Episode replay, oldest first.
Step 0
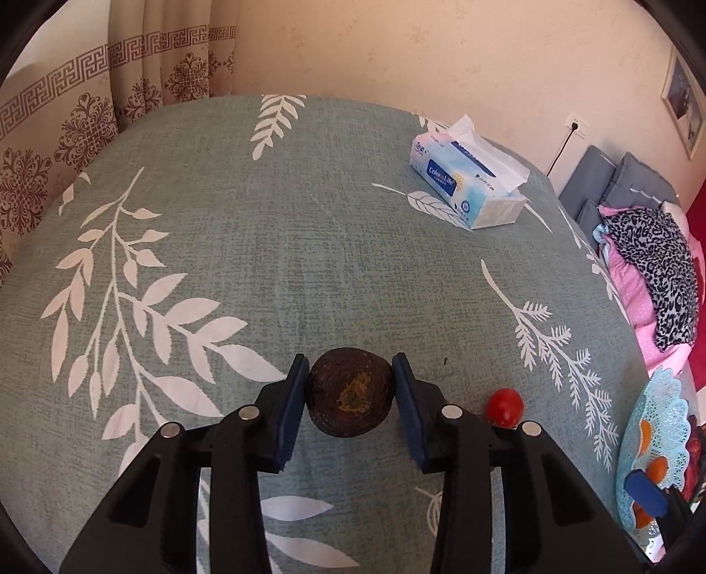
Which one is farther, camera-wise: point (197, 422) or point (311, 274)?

point (311, 274)

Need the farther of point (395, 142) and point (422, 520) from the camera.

point (395, 142)

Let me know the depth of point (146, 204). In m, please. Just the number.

0.189

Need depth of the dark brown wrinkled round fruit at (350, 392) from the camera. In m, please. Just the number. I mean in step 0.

0.106

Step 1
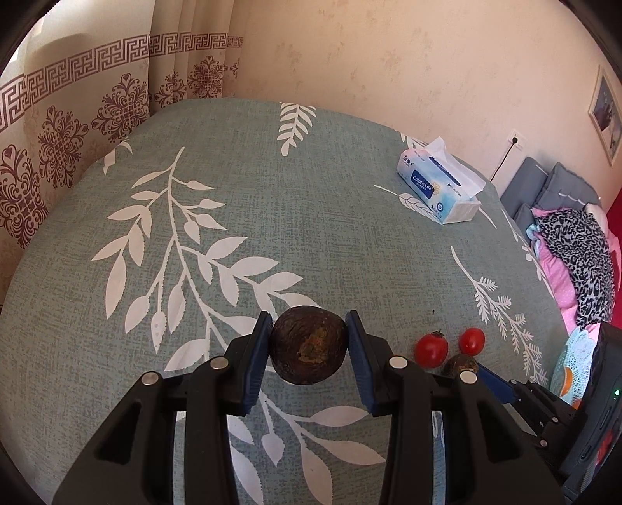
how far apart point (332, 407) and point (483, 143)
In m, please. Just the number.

1.439

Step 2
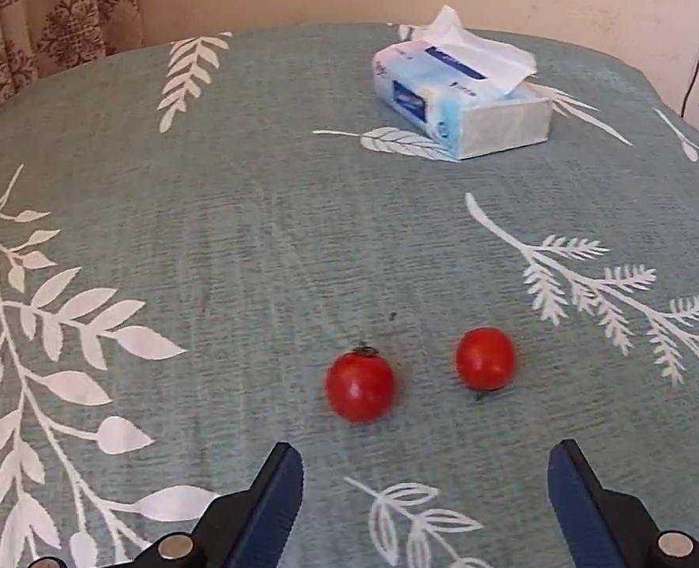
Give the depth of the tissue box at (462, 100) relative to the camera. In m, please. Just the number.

0.303

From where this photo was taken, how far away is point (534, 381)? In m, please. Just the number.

0.206

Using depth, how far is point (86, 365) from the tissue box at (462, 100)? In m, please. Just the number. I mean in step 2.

0.276

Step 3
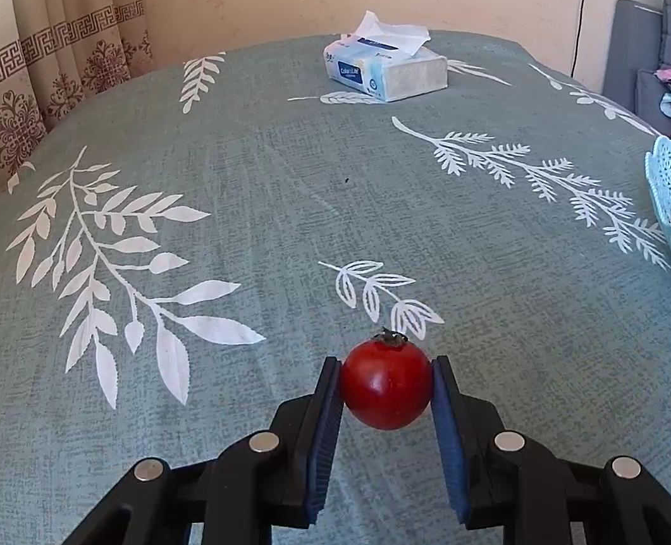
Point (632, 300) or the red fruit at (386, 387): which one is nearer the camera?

red fruit at (386, 387)

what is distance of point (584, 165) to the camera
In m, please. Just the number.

0.280

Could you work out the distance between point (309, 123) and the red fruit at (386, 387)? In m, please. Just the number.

0.294

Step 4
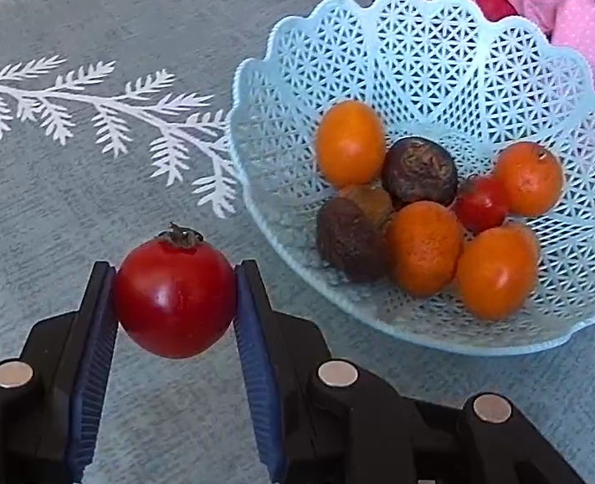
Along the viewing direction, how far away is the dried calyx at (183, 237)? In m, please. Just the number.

0.114

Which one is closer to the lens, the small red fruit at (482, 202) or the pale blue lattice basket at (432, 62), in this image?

small red fruit

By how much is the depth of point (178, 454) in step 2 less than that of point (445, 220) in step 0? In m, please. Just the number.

0.065

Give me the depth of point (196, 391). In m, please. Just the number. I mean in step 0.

0.127

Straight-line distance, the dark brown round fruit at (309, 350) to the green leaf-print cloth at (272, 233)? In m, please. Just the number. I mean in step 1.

0.129

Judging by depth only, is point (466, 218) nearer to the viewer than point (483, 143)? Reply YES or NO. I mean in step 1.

YES

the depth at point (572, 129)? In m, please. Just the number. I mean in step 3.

0.321

